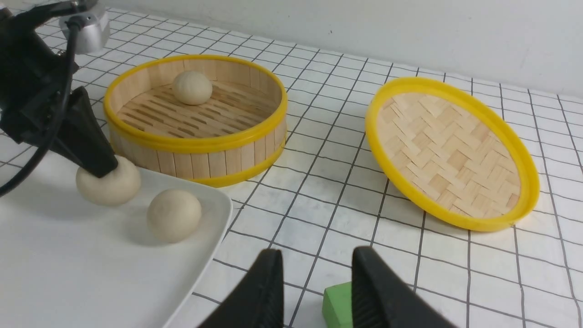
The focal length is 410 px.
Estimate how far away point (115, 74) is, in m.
0.672
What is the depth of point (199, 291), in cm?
36.7
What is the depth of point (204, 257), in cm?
38.6
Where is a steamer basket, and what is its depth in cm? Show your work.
Position in the image: (195, 145)
Edge pixels: (106, 118), (286, 123)
Size in the image = sqrt((286 - 106)^2 + (123 - 118)^2) = 180 px
Actual size: about 20.3 cm
Depth = focal length * actual size / size in the image = 410 * 20.3 / 180 = 46.2 cm
